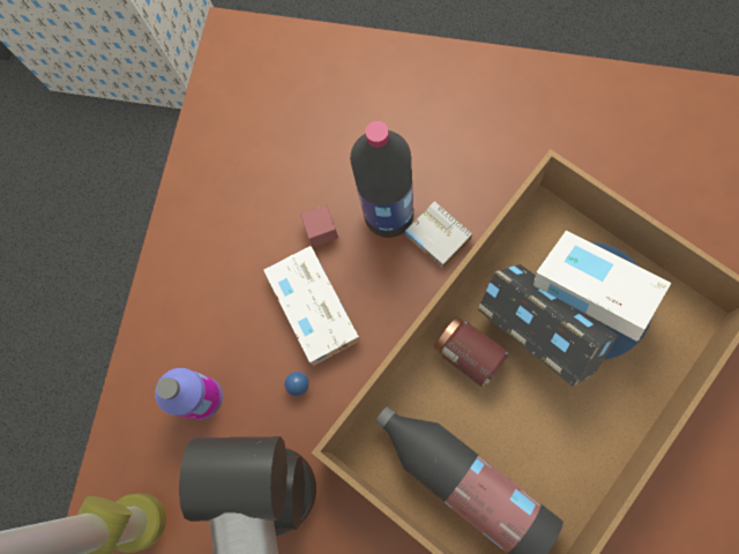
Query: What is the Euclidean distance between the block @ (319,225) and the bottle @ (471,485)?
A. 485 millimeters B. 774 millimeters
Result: A
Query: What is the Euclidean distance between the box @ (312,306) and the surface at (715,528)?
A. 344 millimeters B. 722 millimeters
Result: B
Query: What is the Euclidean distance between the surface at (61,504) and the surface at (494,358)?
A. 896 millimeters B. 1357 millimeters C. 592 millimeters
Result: B
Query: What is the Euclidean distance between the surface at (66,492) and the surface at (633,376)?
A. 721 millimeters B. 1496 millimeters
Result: B
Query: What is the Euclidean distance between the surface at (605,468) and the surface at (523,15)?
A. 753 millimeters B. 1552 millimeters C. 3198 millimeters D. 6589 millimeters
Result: B
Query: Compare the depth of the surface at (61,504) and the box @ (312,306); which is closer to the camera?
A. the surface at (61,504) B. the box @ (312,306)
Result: B
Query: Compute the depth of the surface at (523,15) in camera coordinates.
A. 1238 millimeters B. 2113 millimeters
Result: B
